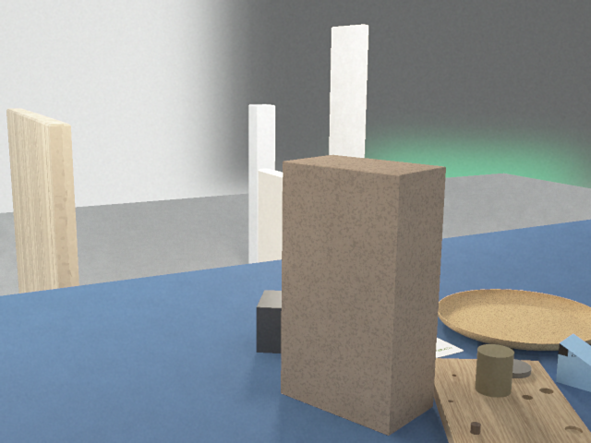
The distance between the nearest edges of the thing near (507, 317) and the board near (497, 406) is 4.2 centimeters.
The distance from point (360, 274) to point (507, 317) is 41.6 centimeters.
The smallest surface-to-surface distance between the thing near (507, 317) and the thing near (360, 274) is 17.8 centimeters.
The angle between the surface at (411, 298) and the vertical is 0 deg.
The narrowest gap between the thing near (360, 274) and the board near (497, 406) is 0.4 centimeters.
